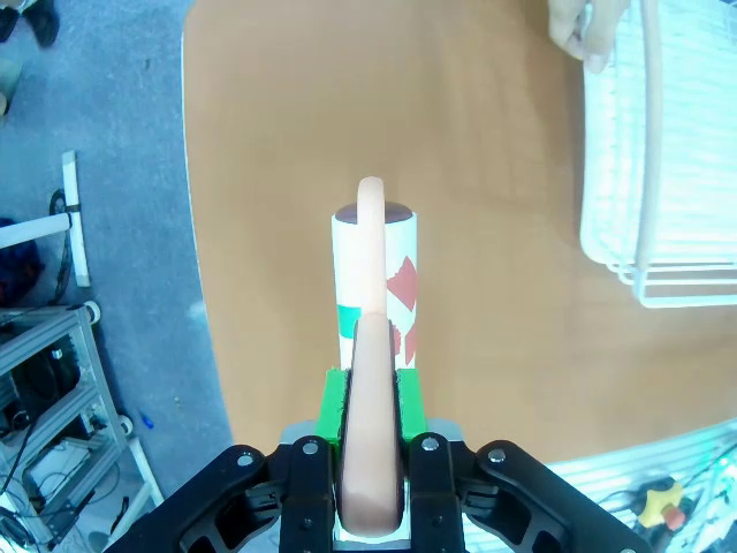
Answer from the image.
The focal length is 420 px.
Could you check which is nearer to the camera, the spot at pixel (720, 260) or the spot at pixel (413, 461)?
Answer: The spot at pixel (413, 461).
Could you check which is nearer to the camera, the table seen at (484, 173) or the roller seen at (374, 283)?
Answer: The roller.
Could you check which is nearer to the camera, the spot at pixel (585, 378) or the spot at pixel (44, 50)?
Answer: The spot at pixel (585, 378).
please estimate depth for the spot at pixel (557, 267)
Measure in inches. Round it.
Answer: Approximately 17 inches.
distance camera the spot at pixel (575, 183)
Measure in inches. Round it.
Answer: Approximately 16 inches.
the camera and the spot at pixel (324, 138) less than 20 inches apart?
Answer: Yes.
